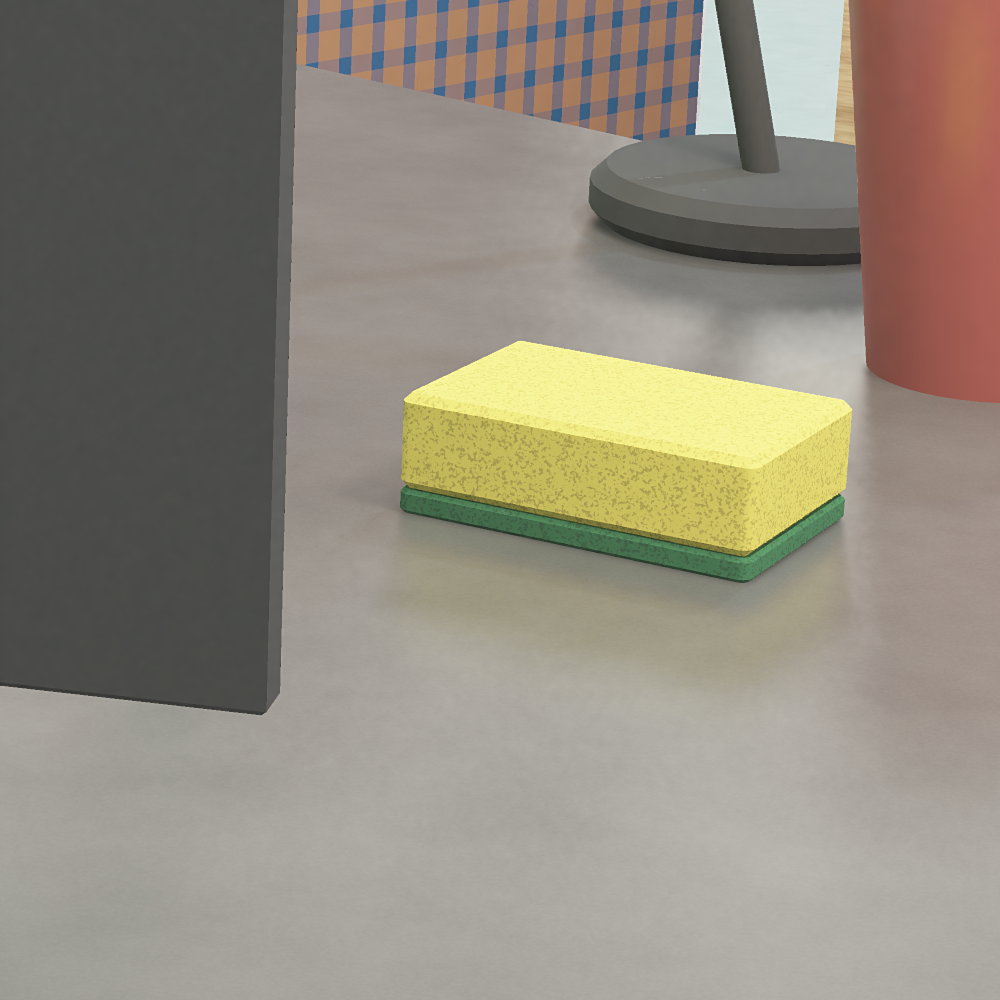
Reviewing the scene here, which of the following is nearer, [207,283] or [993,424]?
[207,283]

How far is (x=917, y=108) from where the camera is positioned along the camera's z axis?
0.910 metres

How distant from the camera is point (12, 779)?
0.663 m

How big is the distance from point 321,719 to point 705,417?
151 millimetres

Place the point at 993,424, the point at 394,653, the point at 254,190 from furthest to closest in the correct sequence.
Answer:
1. the point at 993,424
2. the point at 394,653
3. the point at 254,190

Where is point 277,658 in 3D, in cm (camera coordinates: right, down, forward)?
(-3.3, 2.3, 51.2)

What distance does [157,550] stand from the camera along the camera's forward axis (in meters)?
0.504

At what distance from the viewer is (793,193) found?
107.9 cm

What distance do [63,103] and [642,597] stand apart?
31.3 cm

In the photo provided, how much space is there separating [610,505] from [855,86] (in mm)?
191

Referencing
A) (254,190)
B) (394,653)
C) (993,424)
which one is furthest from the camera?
(993,424)

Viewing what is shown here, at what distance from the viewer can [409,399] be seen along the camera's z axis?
2.676 feet

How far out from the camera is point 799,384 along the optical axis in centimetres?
94.3

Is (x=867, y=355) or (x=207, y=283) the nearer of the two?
(x=207, y=283)

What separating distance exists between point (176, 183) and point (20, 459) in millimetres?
48

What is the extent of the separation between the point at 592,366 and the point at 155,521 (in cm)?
35.0

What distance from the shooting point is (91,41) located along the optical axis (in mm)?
483

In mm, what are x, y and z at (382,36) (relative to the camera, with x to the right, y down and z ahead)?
(-73, -287, 2167)

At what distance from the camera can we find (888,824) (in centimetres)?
66.1

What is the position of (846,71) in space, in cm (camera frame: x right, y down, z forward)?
(20.4, -25.2, 205.5)

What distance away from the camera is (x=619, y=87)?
2.359m

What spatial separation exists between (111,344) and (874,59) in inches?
18.09
